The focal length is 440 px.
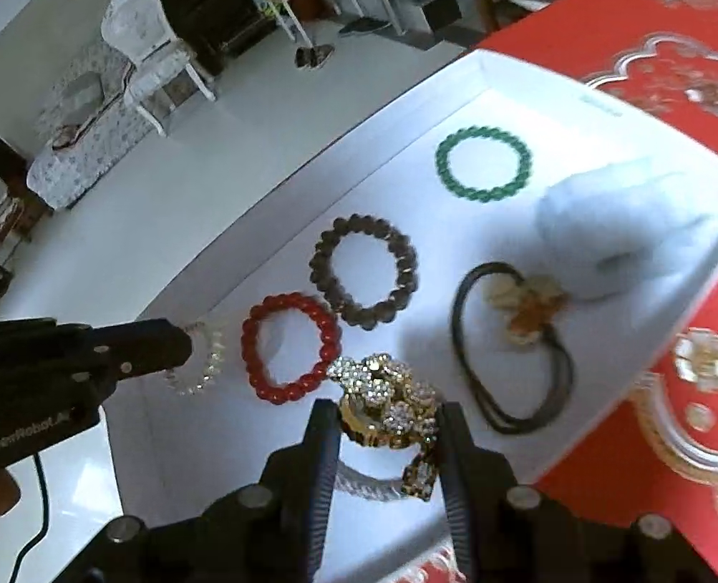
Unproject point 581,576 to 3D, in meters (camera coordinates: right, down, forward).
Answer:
(0.035, 0.046, 0.053)

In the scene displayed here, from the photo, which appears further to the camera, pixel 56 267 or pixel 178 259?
pixel 56 267

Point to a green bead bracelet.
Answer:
(484, 167)

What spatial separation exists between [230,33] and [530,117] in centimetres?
328.5

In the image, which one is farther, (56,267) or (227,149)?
(56,267)

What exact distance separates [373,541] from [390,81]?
192.6 centimetres

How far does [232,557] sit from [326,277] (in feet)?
0.62

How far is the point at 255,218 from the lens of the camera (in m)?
0.27

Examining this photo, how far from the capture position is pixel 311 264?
25.2cm

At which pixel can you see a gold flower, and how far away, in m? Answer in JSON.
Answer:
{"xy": [535, 308], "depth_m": 0.181}

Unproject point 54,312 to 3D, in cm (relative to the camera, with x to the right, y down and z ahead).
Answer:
(-183.4, 11.3, 217.6)

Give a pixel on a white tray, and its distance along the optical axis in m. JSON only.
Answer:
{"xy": [552, 77], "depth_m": 0.218}

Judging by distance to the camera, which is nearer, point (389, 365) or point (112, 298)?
point (389, 365)

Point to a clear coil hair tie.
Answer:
(209, 365)

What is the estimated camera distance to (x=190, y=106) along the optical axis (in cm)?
274.4

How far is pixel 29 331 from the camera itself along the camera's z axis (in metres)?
0.17

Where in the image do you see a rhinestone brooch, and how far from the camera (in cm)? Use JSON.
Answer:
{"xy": [387, 410], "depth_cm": 12.0}

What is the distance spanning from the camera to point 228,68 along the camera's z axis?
9.329 feet

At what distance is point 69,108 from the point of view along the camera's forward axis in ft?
9.37

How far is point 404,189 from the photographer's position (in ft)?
0.85

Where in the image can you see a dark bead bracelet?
(364, 270)

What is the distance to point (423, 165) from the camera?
0.866 feet

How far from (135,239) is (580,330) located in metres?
2.30
